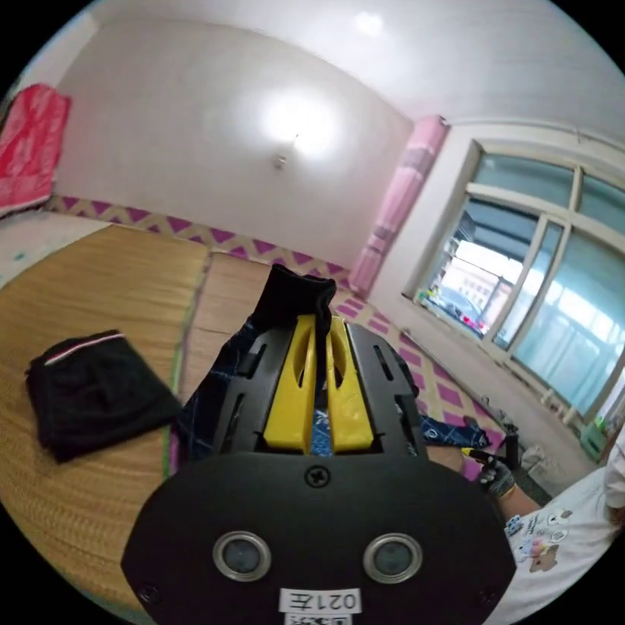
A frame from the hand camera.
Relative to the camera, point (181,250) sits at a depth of 1.4m.
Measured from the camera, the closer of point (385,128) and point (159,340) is point (159,340).
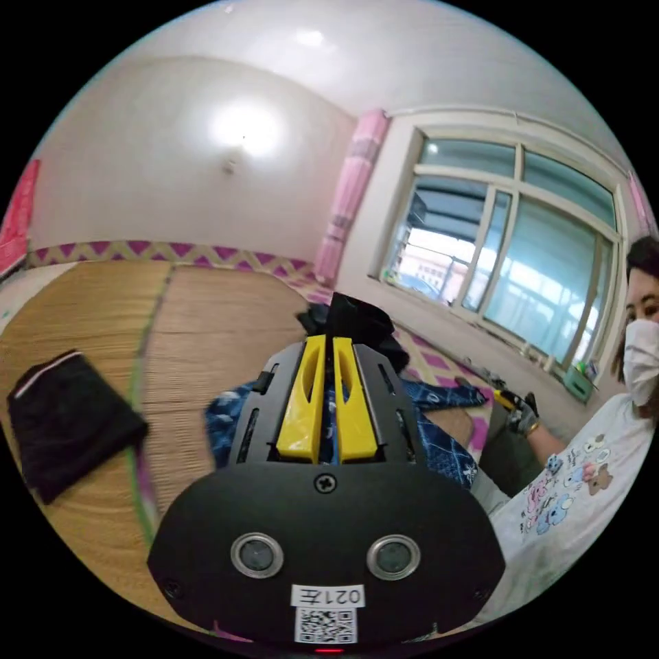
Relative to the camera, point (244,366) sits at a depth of 0.6m.
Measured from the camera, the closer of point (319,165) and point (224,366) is point (224,366).
